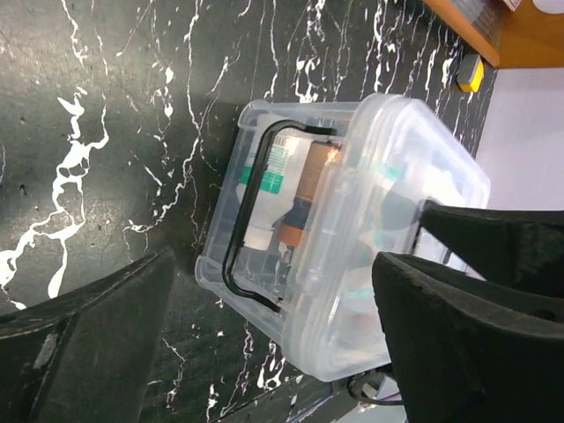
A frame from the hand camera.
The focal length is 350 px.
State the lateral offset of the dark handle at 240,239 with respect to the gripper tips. Close to 1.9 cm to the left.
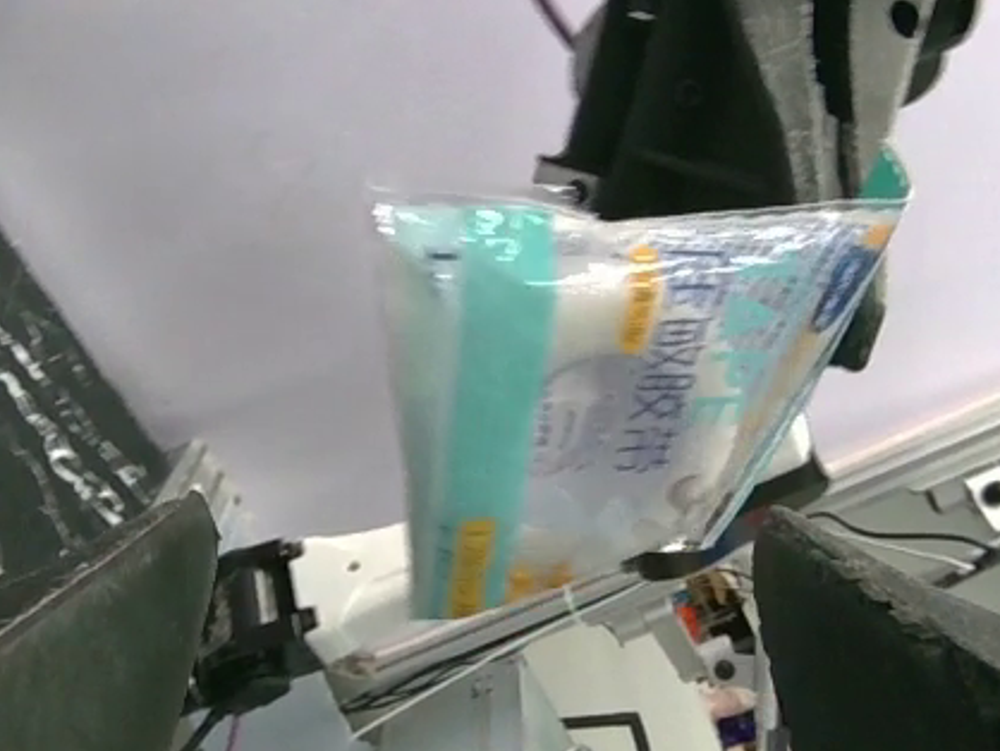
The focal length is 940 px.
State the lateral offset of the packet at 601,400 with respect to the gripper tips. Close to 1.7 cm to the right.
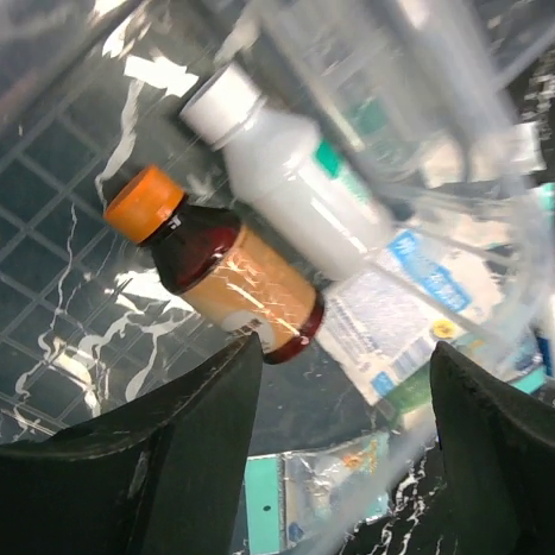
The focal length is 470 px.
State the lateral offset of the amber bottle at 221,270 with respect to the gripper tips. Close to 4.9 cm to the left.
